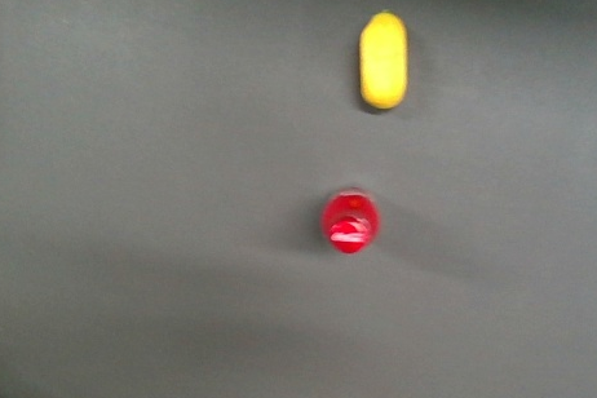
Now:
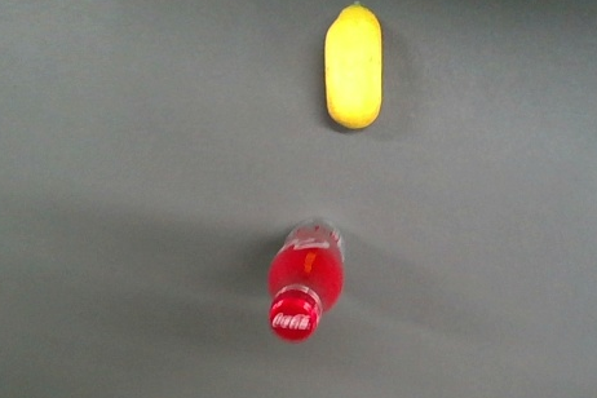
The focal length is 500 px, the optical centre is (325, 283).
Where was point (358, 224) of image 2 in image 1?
[386, 188]
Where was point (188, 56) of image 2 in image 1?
[250, 55]
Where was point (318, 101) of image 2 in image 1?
[354, 89]
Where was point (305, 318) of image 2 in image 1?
[355, 236]
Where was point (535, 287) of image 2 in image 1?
[532, 239]
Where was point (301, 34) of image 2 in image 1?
[340, 36]
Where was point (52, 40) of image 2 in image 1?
[143, 45]
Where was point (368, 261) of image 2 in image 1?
[394, 219]
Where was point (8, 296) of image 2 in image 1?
[99, 253]
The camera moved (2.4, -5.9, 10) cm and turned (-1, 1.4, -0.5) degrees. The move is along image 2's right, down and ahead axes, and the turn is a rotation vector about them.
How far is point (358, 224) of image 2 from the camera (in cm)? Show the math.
Match in image 1: (386, 188)
Lens distortion: small
Corrected for the turn = (386, 188) rotated by (1, -1.4, 0.5) degrees = (375, 180)
Shift in y = 180 - 224 = -44 px
Pixels from centre = 180 - 283 = -103 px
Depth = (focal length × move down - pixels from centre × move ahead) / shift = (500 × (-5.9) - (-103) × 10) / (-44) = (-2950 - (-1030)) / (-44) = -1920 / (-44) = 43.6 cm
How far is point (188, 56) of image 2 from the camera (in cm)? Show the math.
Match in image 1: (250, 55)
Lens distortion: small
Corrected for the turn = (250, 55) rotated by (1, -1.4, 0.5) degrees = (239, 43)
Shift in x = 239 - 188 = 51 px
Pixels from centre = 239 - 325 = -86 px
Depth = (focal length × move right - pixels from centre × move ahead) / shift = (500 × 2.4 - (-86) × 10) / 51 = (1200 - (-860)) / 51 = 2060 / 51 = 40.4 cm
